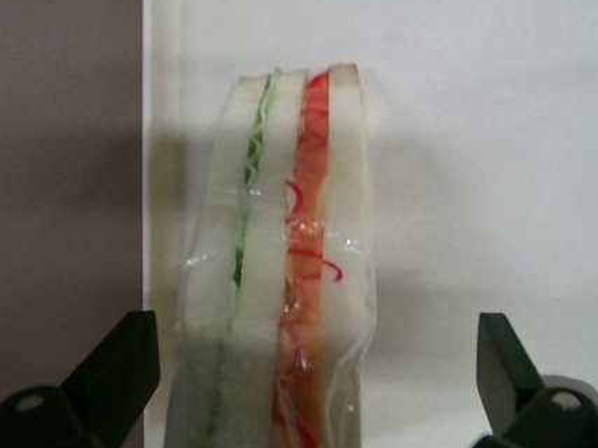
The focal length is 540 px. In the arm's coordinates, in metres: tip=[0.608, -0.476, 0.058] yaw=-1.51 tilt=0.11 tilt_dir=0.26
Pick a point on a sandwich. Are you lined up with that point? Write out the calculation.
Sandwich: at (279, 265)
Where the gripper would land: (321, 319)
Offset right in the picture ≈ -0.010 m
Offset up in the picture ≈ 0.021 m
Picture right, in the arm's axes = (cos(yaw), sin(yaw)) = (cos(-1.51), sin(-1.51)) = (0.061, -0.998)
Picture up, in the arm's axes = (-sin(yaw), cos(yaw)) = (0.998, 0.061)
Move = offset right · picture right + offset up · picture up = -0.010 · (0.061, -0.998) + 0.021 · (0.998, 0.061) = (0.020, 0.011) m
Target = tip + move = (0.608, -0.476) + (0.020, 0.011) = (0.628, -0.465) m
Length of the move = √(0.020² + 0.011²) = 0.023 m
Lined up (within 0.02 m)? 0.023 ≥ 0.02, so no
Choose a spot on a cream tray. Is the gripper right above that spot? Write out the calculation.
Cream tray: at (583, 83)
Where the gripper would land: (321, 319)
Offset right in the picture ≈ 0.098 m
Offset up in the picture ≈ 0.072 m
Picture right, in the arm's axes = (cos(yaw), sin(yaw)) = (cos(-1.51), sin(-1.51)) = (0.061, -0.998)
Picture up, in the arm's axes = (-sin(yaw), cos(yaw)) = (0.998, 0.061)
Move = offset right · picture right + offset up · picture up = 0.098 · (0.061, -0.998) + 0.072 · (0.998, 0.061) = (0.078, -0.093) m
Target = tip + move = (0.608, -0.476) + (0.078, -0.093) = (0.686, -0.569) m
Length of the move = √(0.078² + (-0.093)²) = 0.121 m
Lined up (within 0.02 m)? 0.121 ≥ 0.02, so no
